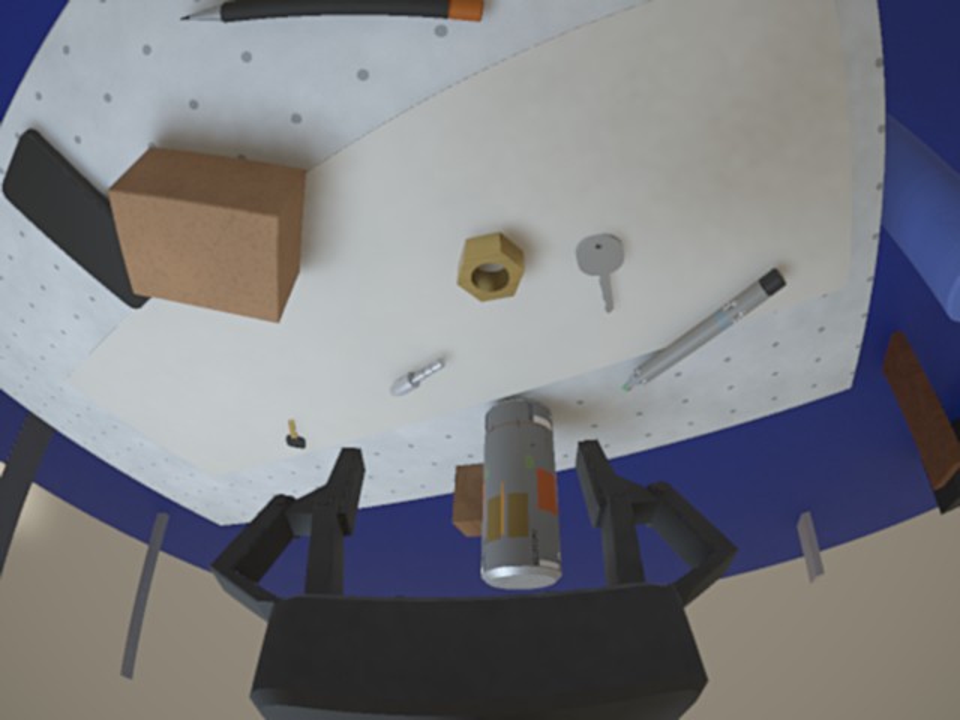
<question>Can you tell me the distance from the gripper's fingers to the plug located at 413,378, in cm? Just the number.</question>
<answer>17</answer>
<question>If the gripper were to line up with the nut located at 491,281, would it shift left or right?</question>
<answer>right</answer>
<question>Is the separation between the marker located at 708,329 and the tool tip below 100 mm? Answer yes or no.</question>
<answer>No.</answer>
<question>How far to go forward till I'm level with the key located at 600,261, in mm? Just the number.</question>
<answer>113</answer>
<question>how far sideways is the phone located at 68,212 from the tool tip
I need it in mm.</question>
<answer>left 247</answer>
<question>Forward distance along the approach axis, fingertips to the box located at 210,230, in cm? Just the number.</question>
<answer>7</answer>
